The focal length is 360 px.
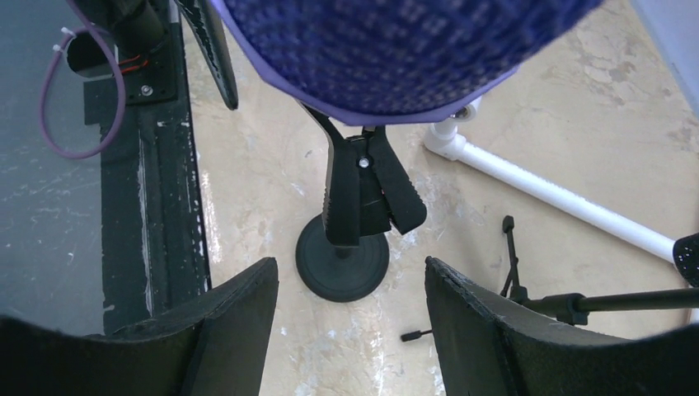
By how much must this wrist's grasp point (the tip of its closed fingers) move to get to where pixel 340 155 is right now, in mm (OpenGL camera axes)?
(-4, 43, 22)

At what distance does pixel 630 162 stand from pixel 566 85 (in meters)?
0.139

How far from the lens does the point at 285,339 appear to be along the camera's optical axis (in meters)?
0.397

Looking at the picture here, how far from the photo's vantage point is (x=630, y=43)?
55.2 cm

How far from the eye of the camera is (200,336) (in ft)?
0.242

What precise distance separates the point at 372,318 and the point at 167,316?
34.6 centimetres

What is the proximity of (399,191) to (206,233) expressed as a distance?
35.8 centimetres

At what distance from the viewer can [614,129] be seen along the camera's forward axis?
0.502 metres

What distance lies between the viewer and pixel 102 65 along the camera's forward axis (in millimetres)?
481

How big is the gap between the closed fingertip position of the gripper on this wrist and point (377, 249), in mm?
277

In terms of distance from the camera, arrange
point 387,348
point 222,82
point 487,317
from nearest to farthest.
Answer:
point 487,317 → point 222,82 → point 387,348

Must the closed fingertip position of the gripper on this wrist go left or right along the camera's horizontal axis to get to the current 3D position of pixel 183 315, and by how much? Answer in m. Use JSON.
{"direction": "left", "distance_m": 0.039}

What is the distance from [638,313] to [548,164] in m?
0.208

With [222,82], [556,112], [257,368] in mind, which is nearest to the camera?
[257,368]

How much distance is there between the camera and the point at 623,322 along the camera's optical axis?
16.57 inches

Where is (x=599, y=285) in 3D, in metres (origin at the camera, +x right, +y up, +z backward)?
(0.297, -0.101, -0.432)

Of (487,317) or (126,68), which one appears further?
(126,68)

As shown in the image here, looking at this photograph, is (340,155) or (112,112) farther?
(112,112)

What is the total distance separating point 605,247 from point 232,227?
1.529 feet

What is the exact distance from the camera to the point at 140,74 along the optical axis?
0.475 m

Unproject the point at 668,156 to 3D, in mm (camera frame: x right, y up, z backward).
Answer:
(436, 65, -493)

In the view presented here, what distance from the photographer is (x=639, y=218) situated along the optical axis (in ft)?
1.516

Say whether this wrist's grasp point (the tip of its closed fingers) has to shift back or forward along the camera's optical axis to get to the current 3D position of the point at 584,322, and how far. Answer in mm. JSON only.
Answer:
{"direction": "forward", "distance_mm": 117}

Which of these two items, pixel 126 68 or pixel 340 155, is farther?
pixel 126 68

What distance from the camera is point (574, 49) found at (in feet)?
1.776

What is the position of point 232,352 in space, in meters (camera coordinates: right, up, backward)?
(-0.032, -0.038, -0.091)

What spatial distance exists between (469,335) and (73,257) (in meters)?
0.470
